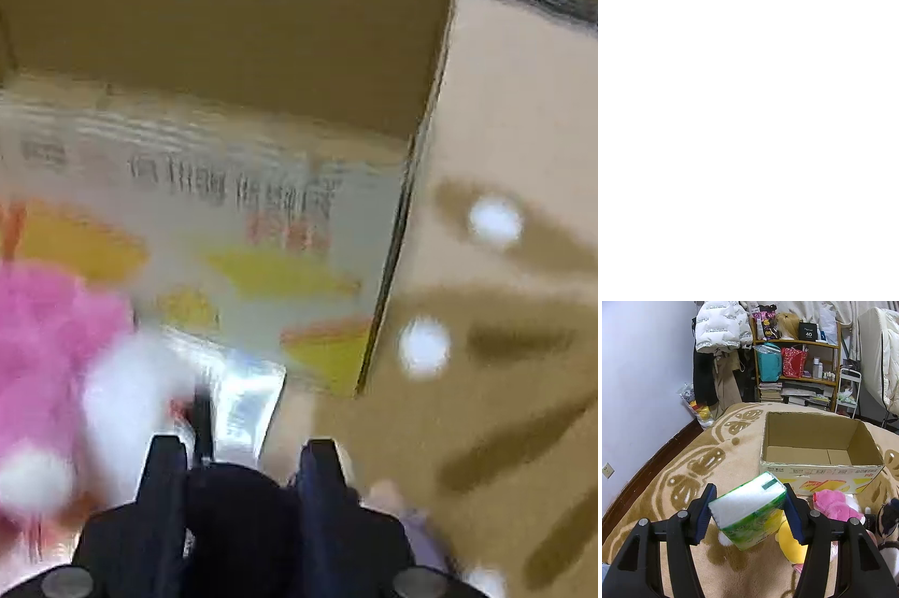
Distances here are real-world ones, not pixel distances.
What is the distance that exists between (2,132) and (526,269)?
22.4 centimetres

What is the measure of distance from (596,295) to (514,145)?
0.11m

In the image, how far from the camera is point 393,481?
226mm

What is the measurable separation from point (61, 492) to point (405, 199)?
11.1 cm

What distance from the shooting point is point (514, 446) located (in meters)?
0.24

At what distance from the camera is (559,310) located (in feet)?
0.90

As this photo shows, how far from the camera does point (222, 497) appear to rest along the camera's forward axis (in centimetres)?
11.0

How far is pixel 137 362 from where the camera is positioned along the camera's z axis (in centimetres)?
19.8

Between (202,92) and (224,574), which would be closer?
(224,574)

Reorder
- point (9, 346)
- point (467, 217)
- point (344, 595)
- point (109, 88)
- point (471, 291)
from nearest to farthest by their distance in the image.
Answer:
point (344, 595), point (9, 346), point (471, 291), point (467, 217), point (109, 88)

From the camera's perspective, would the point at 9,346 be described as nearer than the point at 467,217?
Yes

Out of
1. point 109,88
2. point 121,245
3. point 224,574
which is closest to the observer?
point 224,574

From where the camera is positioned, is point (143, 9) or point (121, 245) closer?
point (121, 245)

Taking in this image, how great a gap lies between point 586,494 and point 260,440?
0.12 metres

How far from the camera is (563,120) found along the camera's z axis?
1.226 ft

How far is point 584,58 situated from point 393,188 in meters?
0.37

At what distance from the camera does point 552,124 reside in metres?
0.37

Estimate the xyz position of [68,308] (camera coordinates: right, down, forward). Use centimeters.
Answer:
(-7.4, 0.3, 20.5)

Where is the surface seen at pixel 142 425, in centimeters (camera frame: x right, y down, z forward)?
(-4.5, 3.7, 18.5)

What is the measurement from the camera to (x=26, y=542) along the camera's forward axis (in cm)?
18.1

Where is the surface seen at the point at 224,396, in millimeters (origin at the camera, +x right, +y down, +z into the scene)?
(-27, 36, 241)

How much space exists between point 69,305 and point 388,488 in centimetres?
12.5

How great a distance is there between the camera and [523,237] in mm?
303
